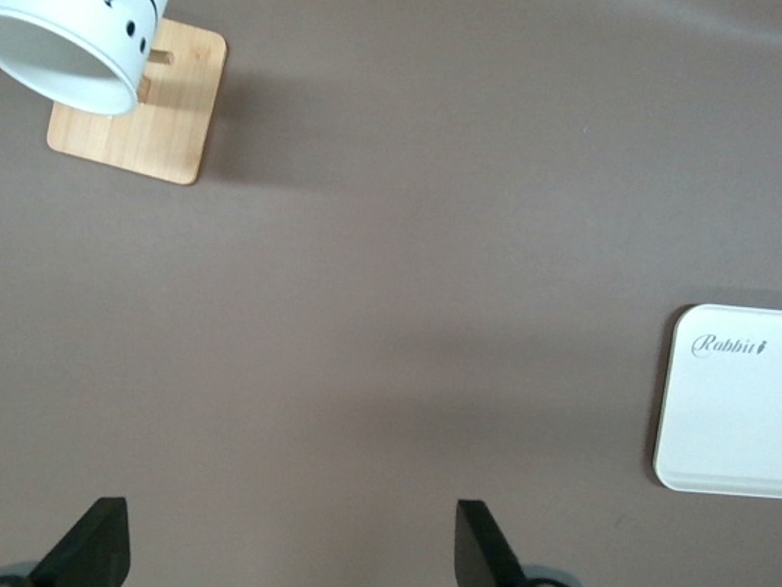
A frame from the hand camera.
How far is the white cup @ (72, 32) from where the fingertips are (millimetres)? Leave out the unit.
283
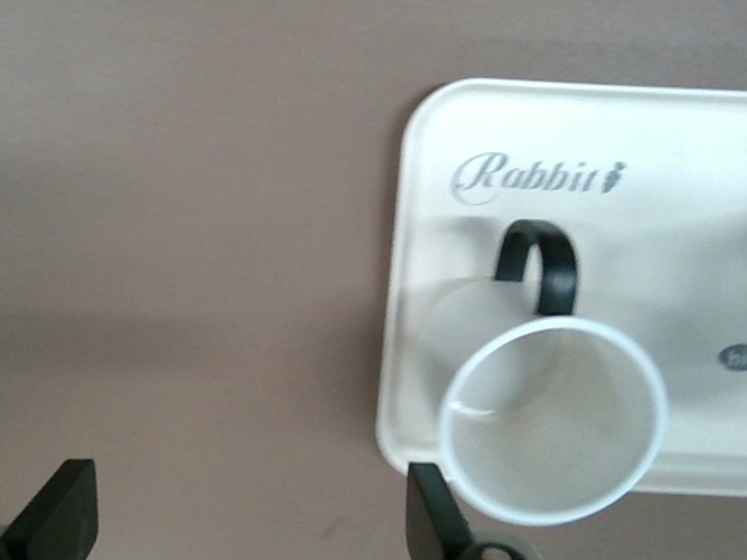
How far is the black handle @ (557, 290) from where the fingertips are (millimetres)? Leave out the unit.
162
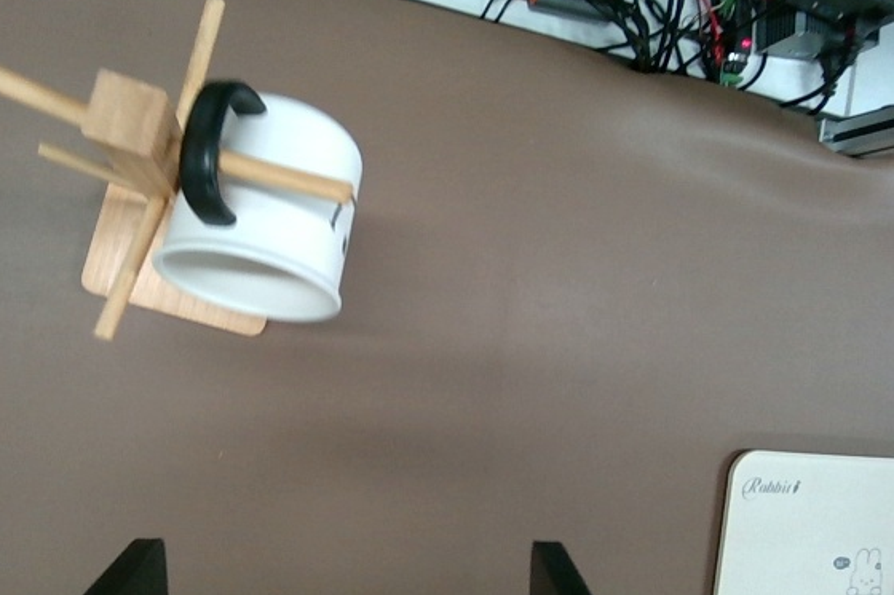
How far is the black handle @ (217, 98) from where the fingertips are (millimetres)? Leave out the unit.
192
